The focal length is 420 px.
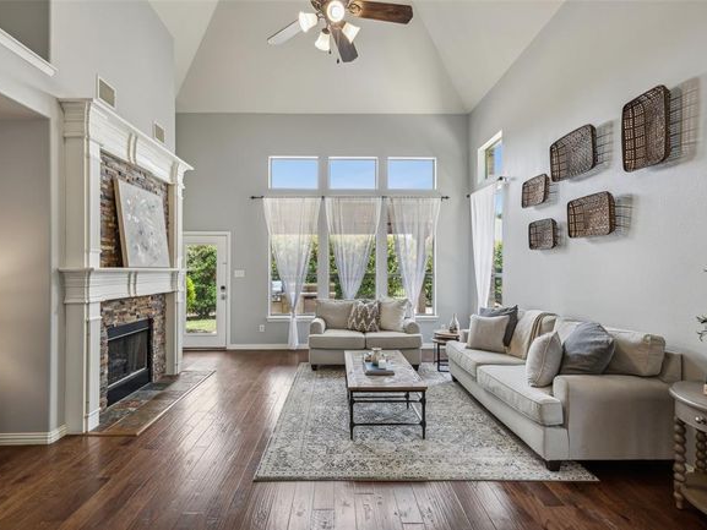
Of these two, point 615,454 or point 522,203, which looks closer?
point 615,454

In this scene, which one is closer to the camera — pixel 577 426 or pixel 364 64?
pixel 577 426

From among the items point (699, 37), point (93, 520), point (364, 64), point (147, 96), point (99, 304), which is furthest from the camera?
point (364, 64)

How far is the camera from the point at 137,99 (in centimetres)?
448

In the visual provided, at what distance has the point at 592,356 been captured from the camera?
3.02 meters

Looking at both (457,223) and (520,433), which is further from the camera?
(457,223)

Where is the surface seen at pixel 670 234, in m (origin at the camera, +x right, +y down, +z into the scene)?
(2.20, -0.21, 2.97)

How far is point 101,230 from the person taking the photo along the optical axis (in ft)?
12.3

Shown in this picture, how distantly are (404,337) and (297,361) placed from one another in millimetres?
1677

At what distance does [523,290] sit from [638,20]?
2.92 meters

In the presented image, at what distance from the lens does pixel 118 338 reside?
4111mm

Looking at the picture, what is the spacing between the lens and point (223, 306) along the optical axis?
7.03 m

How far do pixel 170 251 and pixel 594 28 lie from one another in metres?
5.09

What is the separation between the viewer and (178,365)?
5.30m

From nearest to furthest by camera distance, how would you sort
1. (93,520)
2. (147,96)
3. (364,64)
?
1. (93,520)
2. (147,96)
3. (364,64)

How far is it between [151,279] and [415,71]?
502 cm

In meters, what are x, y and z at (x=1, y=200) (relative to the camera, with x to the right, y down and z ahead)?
(-2.71, -0.50, 3.14)

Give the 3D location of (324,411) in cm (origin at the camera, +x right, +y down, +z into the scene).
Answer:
(-28, 139, 394)

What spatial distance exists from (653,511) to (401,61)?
20.4 feet

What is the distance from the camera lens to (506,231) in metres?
5.70

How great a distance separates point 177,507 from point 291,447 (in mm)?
953

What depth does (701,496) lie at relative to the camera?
87.8 inches

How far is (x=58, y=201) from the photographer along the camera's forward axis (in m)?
3.27
